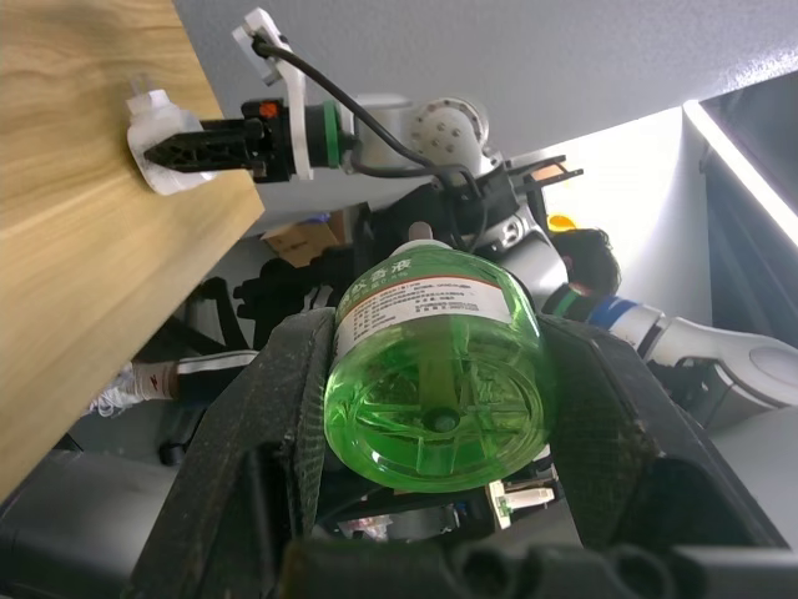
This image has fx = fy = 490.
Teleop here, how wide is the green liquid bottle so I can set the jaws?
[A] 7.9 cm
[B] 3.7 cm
[B]
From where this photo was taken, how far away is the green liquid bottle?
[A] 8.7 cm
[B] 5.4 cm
[A]
